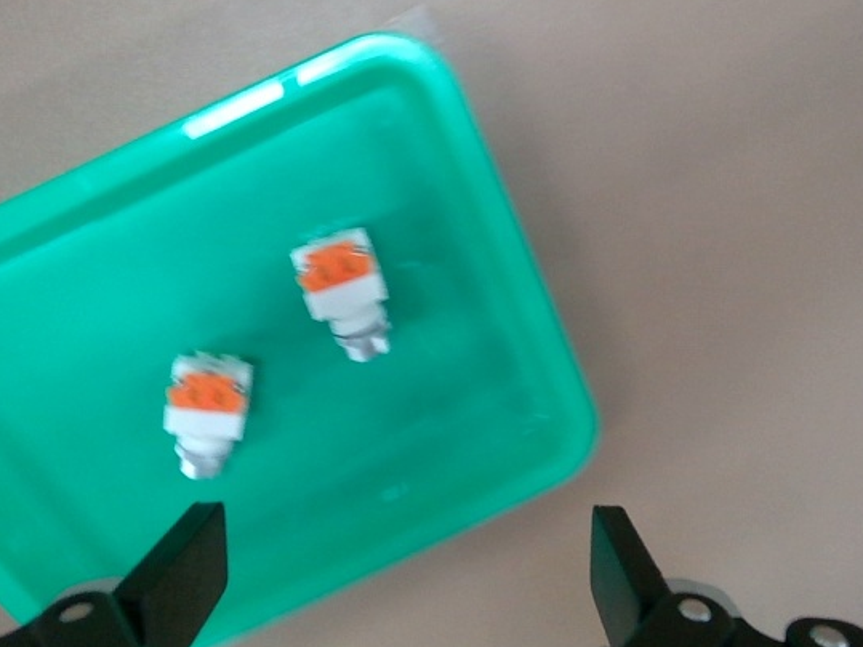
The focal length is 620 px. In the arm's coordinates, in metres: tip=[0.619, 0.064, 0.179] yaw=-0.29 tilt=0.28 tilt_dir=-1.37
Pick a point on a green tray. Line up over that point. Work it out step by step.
Green tray: at (141, 260)
Where the gripper would land: (384, 289)
Gap right in the image ≈ -0.122 m
Gap up in the image ≈ 0.024 m
Image right, in the arm's axes = (cos(yaw), sin(yaw)) = (cos(-0.29), sin(-0.29)) = (0.958, -0.286)
Image up, in the arm's axes = (-sin(yaw), cos(yaw)) = (0.286, 0.958)
Move = gap right × image right + gap up × image up = -0.122 × (0.958, -0.286) + 0.024 × (0.286, 0.958) = (-0.110, 0.058) m
Target = tip + move = (0.619, 0.064) + (-0.110, 0.058) = (0.509, 0.122) m
Length of the move = √((-0.110)² + 0.058²) = 0.124 m
Already lined up (within 0.02 m)? 0.124 ≥ 0.02, so no
